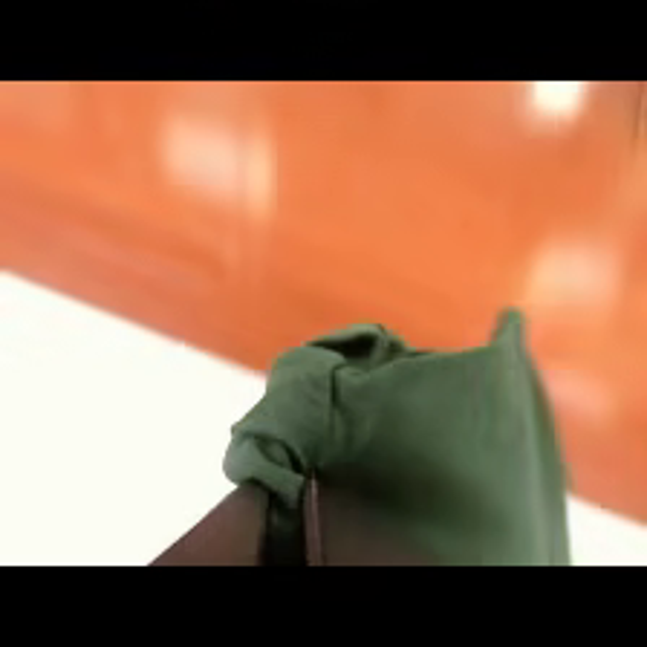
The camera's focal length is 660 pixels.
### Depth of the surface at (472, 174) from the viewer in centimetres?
51.3 cm

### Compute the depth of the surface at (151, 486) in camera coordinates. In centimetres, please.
64.9 cm

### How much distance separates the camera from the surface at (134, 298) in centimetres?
77.3 cm

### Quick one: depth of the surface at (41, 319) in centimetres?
73.2 cm

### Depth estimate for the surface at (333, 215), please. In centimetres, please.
58.9 cm

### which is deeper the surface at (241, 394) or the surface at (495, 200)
the surface at (241, 394)

